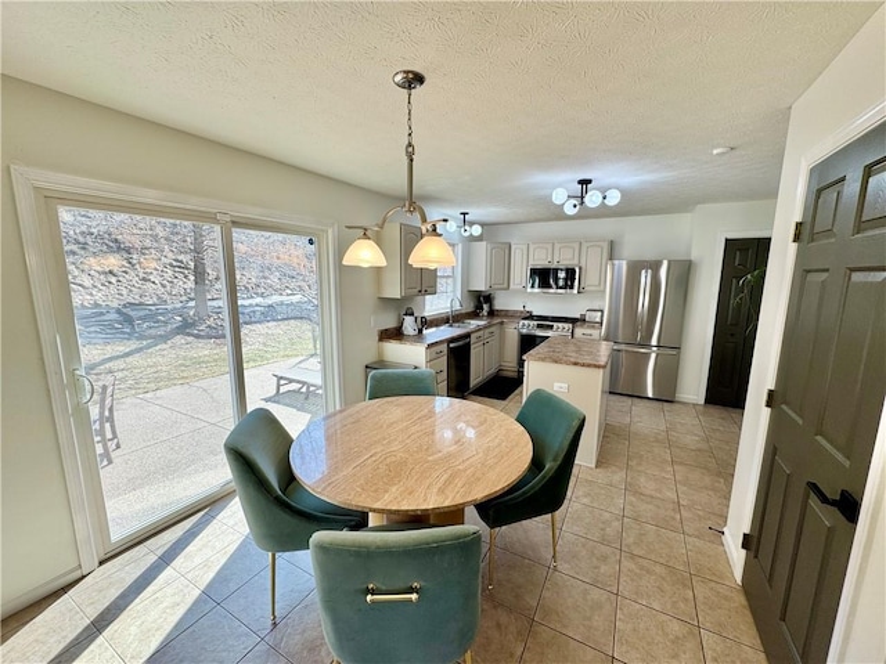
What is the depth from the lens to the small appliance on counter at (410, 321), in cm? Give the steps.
Opposite edges: (409, 306), (409, 336)
Actual span across the view: about 34.7 cm
Span in pixels = 336 - 306 = 30 px
Focal length: about 350 px
Distance from the camera = focal length * actual span / span in pixels = 350 * 34.7 / 30 = 404.8 cm
